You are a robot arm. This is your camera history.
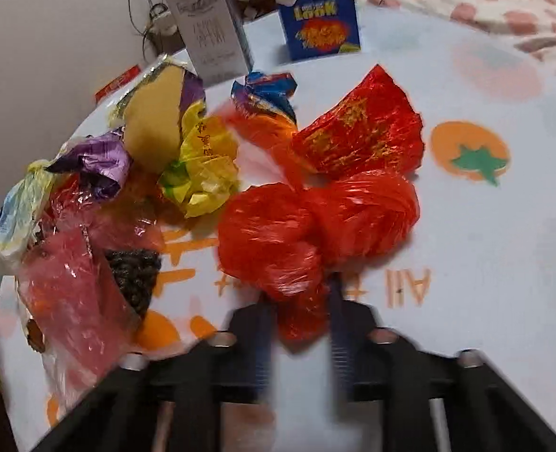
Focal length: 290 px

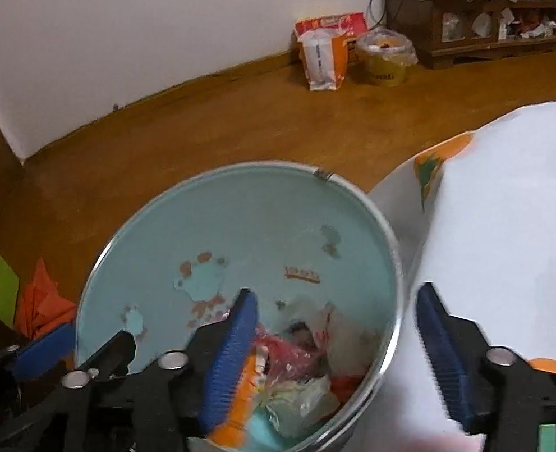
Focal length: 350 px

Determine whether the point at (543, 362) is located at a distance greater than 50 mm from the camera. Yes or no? Yes
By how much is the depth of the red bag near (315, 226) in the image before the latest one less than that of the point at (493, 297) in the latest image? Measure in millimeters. 37 mm
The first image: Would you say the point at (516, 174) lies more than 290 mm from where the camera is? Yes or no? No
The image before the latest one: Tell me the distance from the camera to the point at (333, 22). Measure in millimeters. 221 mm
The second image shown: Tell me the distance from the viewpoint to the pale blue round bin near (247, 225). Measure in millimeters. 307 mm
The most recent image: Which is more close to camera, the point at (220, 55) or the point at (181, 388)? The point at (181, 388)
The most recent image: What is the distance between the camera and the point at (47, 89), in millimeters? 1566 mm
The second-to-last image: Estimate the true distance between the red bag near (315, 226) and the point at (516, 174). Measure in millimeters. 132 mm
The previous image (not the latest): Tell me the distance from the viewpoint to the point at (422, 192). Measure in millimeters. 144 mm
